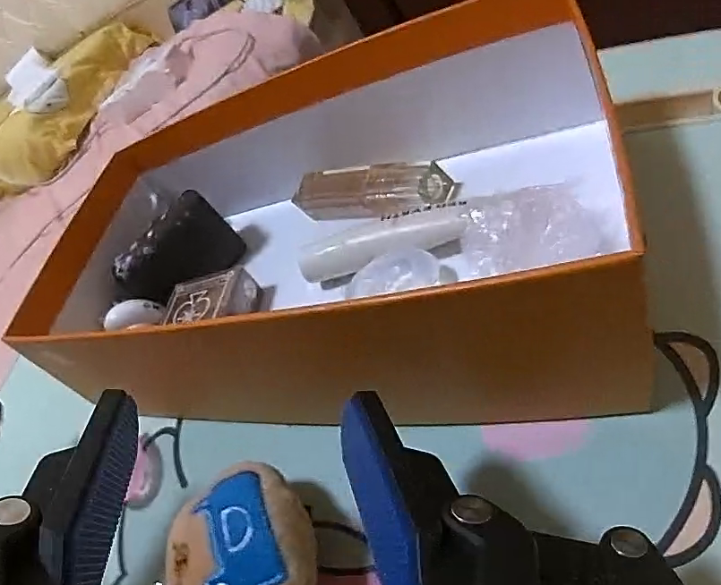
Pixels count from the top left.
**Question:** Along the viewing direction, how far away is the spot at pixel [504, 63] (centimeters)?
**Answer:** Somewhere near 19 centimeters.

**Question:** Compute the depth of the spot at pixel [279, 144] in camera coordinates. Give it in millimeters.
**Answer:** 252 millimeters.

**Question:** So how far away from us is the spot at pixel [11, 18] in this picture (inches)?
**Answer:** Depth: 36 inches.

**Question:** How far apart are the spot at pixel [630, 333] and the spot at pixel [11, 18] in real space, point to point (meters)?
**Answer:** Around 1.28 meters.

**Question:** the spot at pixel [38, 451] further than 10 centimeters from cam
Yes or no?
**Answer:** yes

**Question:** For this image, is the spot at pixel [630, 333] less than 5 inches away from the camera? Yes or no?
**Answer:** yes

